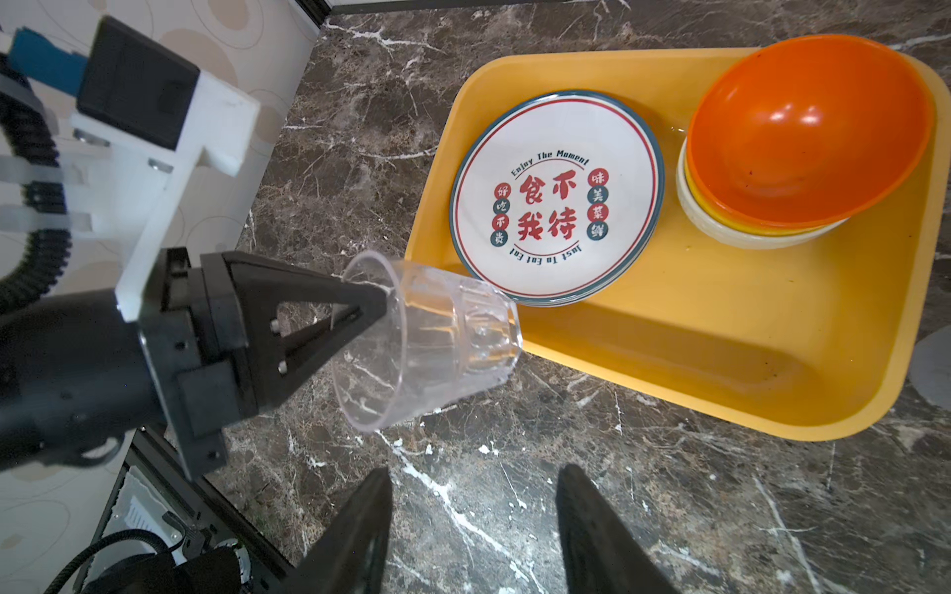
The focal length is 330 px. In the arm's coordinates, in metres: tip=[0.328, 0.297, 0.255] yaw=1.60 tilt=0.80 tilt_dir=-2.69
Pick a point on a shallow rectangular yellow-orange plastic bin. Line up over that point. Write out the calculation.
Shallow rectangular yellow-orange plastic bin: at (721, 360)
Spot straight below the gripper: (572, 414)
Error right in the picture ≈ 0.122 m
Error up in the picture ≈ 0.041 m
Picture right, in the arm's axes = (cos(yaw), sin(yaw)) = (cos(1.60), sin(1.60)) = (-0.029, 1.000)
Picture up, in the arm's axes = (-sin(yaw), cos(yaw)) = (-1.000, -0.029)
Move = error right · picture right + error up · picture up = 0.122 · (-0.029, 1.000) + 0.041 · (-1.000, -0.029) = (-0.045, 0.121) m
New position = tip + move = (0.328, 0.297) + (-0.045, 0.121) = (0.283, 0.418) m
Distance to move = √((-0.045)² + 0.121²) = 0.129 m
Lined up to begin with (within 0.02 m)? 0.129 ≥ 0.02, so no
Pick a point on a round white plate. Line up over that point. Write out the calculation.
Round white plate: at (556, 201)
Spot straight below the gripper: (572, 414)
Error right in the picture ≈ 0.002 m
Error up in the picture ≈ 0.186 m
Picture right, in the arm's axes = (cos(yaw), sin(yaw)) = (cos(1.60), sin(1.60)) = (-0.029, 1.000)
Picture up, in the arm's axes = (-sin(yaw), cos(yaw)) = (-1.000, -0.029)
Move = error right · picture right + error up · picture up = 0.002 · (-0.029, 1.000) + 0.186 · (-1.000, -0.029) = (-0.186, -0.003) m
New position = tip + move = (0.328, 0.297) + (-0.186, -0.003) = (0.142, 0.294) m
Distance to move = √((-0.186)² + (-0.003)²) = 0.186 m
Lined up to begin with (within 0.02 m)? 0.186 ≥ 0.02, so no
